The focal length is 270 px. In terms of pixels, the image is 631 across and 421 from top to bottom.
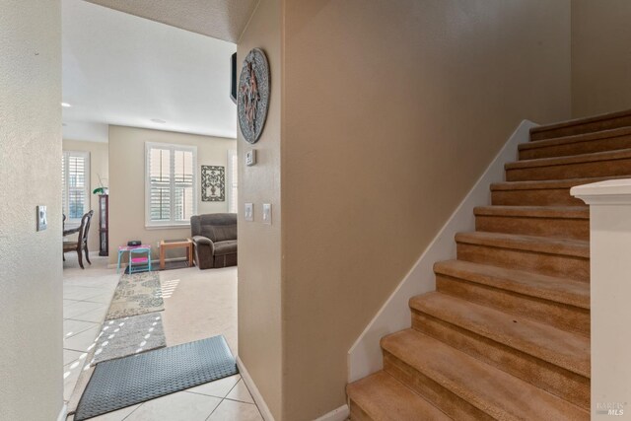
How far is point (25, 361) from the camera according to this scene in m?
1.06

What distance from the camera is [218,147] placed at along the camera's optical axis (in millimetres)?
6383

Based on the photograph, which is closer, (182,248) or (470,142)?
(470,142)

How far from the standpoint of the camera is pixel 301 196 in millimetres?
1370

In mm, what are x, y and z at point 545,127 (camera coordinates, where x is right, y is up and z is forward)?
(2171, 781, 2572)

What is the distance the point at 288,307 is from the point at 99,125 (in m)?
6.14

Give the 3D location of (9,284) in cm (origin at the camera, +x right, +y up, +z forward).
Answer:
(-106, -25, 94)

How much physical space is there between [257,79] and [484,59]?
6.25 feet

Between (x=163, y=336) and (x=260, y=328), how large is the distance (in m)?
1.48

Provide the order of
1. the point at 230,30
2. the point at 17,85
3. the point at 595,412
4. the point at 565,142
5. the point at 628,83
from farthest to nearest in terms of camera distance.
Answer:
the point at 628,83 → the point at 565,142 → the point at 230,30 → the point at 17,85 → the point at 595,412

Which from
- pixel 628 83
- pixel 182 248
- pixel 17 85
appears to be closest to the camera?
pixel 17 85

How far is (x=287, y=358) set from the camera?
1.33 m

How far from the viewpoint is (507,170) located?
93.4 inches

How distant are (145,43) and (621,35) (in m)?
5.00

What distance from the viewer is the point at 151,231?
18.6ft

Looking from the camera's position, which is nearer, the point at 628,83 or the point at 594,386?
the point at 594,386

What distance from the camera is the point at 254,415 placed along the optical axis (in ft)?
5.14

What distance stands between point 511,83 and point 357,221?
7.08 feet

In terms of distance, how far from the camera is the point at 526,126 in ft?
8.53

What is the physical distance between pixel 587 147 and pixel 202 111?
4.87 meters

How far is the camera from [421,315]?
5.51 feet

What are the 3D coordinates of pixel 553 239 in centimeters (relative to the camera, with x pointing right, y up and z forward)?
(145, -17, 166)

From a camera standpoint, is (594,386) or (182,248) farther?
(182,248)
